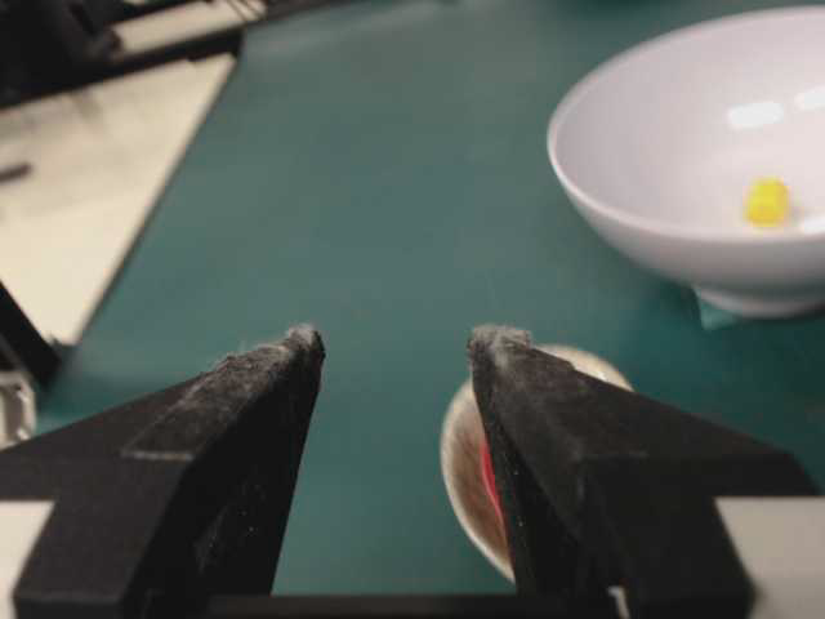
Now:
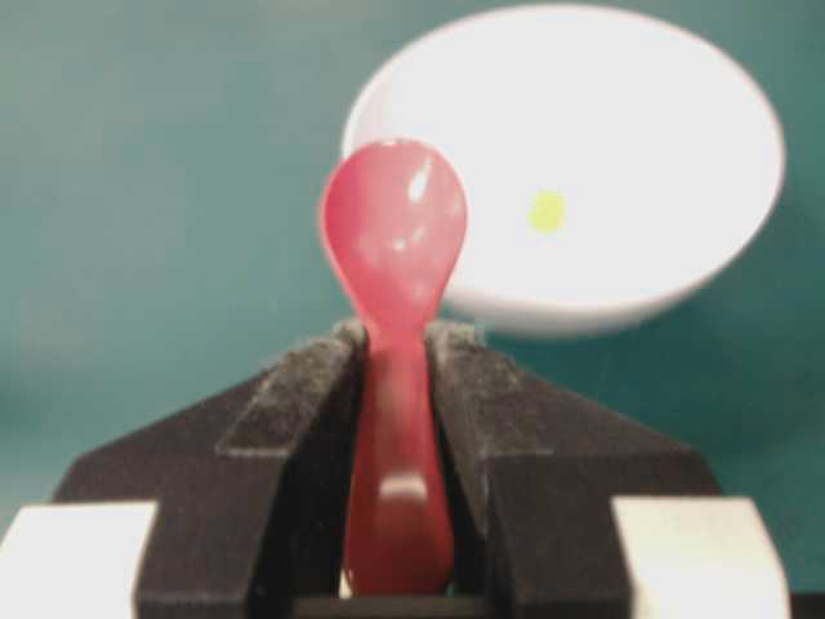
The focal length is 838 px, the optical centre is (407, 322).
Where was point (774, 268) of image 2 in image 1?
out of view
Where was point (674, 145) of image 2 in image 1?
out of view
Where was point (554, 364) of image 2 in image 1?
[799, 331]
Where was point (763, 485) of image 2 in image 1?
out of view
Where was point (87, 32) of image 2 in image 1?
[304, 133]
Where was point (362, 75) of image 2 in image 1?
hidden
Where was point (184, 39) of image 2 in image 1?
[390, 123]
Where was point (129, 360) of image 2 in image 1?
[349, 373]
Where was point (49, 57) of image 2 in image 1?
[273, 155]
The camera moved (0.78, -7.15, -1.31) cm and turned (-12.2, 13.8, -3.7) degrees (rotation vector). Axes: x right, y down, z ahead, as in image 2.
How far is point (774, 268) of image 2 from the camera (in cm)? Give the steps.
In image 1: out of view, so can't triangulate
Depth by eye ≈ 34.3 cm
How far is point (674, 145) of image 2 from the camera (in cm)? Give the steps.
In image 1: out of view, so can't triangulate
Depth by eye ≈ 34.2 cm
